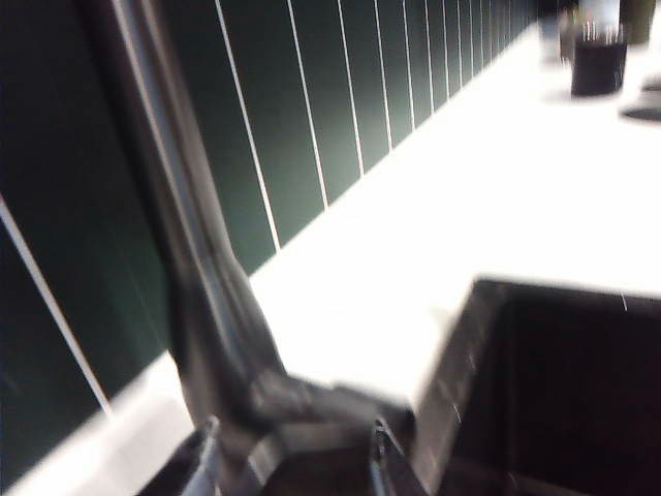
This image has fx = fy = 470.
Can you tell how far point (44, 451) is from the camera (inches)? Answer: 8.2
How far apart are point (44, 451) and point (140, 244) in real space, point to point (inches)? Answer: 4.0
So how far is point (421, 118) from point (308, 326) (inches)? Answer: 14.2
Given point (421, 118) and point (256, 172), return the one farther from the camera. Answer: point (421, 118)
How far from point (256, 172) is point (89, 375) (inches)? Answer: 6.4
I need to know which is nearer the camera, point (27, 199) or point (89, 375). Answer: point (27, 199)
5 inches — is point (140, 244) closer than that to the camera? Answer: nope
